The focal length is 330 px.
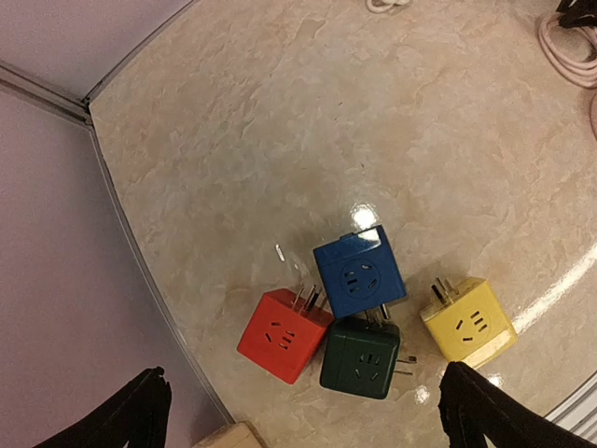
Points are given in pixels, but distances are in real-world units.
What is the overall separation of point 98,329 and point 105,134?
0.946 feet

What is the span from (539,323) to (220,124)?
0.405 metres

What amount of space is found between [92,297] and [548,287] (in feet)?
1.580

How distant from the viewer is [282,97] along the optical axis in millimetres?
350

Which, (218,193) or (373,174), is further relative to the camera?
(218,193)

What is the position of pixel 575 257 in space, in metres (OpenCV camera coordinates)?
(0.273, 0.032, 0.245)

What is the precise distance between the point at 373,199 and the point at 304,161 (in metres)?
0.081

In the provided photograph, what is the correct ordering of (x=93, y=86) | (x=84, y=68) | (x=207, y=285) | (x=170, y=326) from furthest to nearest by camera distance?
(x=93, y=86)
(x=84, y=68)
(x=170, y=326)
(x=207, y=285)

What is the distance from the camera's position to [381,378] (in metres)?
0.234

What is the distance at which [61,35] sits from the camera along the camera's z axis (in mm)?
344

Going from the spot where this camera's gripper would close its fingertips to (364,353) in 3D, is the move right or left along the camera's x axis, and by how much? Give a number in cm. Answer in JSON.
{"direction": "right", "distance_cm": 4.9}

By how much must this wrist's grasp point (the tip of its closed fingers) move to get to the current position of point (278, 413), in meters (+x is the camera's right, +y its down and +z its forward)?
(-0.024, 0.148, 0.215)

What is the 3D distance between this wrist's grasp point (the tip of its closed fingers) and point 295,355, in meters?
0.167

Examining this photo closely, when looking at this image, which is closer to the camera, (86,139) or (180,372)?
(180,372)

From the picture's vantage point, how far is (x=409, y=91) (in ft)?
1.022

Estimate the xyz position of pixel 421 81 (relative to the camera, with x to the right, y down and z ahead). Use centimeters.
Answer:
(12.8, -15.0, 30.9)

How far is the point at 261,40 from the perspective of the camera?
0.369 meters

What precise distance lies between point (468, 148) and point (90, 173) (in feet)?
1.692

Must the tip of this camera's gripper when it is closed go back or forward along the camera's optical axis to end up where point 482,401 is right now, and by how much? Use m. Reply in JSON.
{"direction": "back", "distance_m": 0.027}

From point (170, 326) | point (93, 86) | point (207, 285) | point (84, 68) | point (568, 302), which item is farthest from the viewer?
point (93, 86)

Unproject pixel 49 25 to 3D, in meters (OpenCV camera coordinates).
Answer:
(-0.362, -0.288, 0.318)

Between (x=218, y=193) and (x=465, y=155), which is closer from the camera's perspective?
(x=465, y=155)

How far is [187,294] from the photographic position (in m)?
0.354

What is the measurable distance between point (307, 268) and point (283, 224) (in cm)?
5.0

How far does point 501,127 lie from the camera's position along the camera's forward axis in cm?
28.1

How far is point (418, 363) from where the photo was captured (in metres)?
0.279

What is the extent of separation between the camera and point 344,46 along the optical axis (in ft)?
1.107
